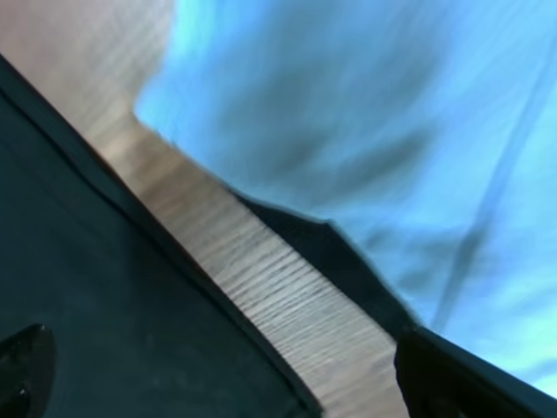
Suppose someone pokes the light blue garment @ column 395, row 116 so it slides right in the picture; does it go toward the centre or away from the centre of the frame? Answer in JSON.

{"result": "away from the centre"}

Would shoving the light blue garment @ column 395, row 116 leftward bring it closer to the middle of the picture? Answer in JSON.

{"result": "yes"}

